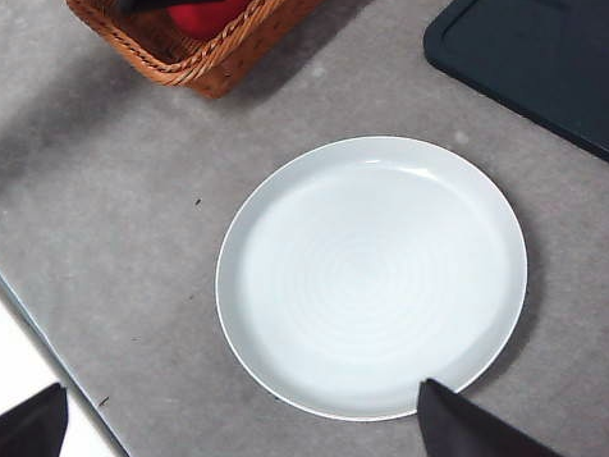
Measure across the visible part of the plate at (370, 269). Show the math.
Actual size: about 18.7 cm
Edges: (230, 345), (511, 209)
Size in the image = sqrt((511 - 230)^2 + (345 - 209)^2) = 312 px
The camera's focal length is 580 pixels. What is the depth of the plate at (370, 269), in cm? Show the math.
Depth = focal length * actual size / size in the image = 580 * 18.7 / 312 = 34.8 cm
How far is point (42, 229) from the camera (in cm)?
47.9
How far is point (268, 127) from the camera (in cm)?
44.1
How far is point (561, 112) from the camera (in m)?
0.358
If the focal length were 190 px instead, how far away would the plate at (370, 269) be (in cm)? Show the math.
Depth = focal length * actual size / size in the image = 190 * 18.7 / 312 = 11.4 cm
